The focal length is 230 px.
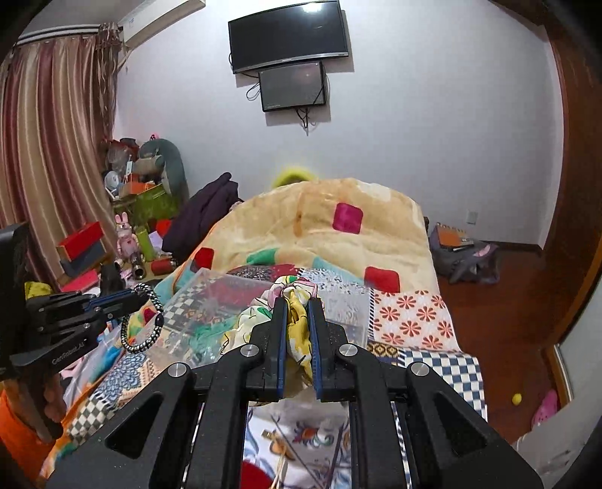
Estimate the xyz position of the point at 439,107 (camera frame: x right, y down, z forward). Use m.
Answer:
(0.884, -0.868, 1.014)

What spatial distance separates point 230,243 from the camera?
0.72m

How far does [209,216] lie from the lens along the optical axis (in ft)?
2.78

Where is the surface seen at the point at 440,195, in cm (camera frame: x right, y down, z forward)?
(97.9, -36.4, 130.7)

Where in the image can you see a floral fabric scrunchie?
(297,327)

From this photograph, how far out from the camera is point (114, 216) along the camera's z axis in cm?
143.1

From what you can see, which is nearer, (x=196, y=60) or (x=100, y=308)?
(x=100, y=308)

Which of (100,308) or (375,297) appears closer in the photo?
(100,308)

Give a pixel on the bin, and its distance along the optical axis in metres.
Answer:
[211,286], 0.357 metres

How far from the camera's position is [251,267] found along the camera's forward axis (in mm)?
538

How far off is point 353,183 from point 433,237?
2.927 ft

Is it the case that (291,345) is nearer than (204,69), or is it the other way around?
(291,345)

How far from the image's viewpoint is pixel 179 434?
0.146 ft

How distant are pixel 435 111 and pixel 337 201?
3.507 ft

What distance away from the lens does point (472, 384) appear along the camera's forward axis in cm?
20.5

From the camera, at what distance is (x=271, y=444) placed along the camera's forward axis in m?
0.18

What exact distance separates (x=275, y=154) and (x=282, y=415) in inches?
58.91

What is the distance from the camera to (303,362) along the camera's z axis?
96mm

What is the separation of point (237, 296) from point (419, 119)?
4.663ft
